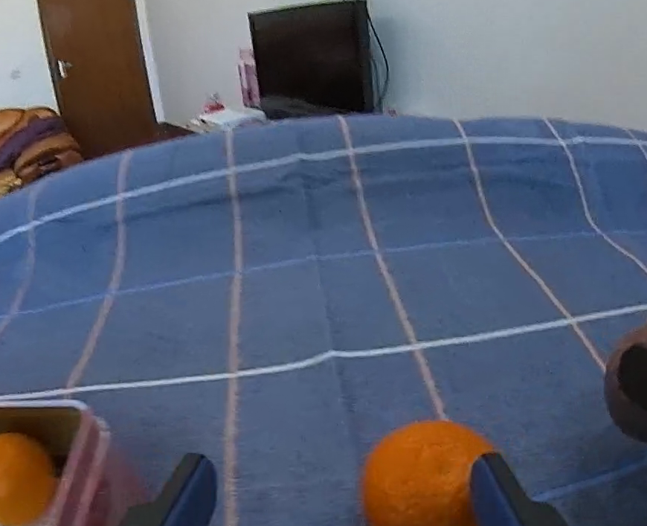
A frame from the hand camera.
**What is the distance between the camera and point (335, 434), in centimeters? Digits only.**
17.1

**What is the distance between the camera and point (328, 355), in centimeters? Digits only.**
21.0

**What is the distance between the camera and the blue tablecloth seen at (355, 297), in centimeters? Digits only.**
25.0

**What is the distance between the camera and point (148, 333), in centimeters? Digits only.**
23.9

**What is the distance between the camera and point (485, 499), in centimeters? Digits only.**
9.0

**What is the distance between the camera and the orange seen at (418, 490), in centimeters? Digits only.**
10.5

**Tell which is farther away: point (496, 153) or point (238, 273).**
point (496, 153)

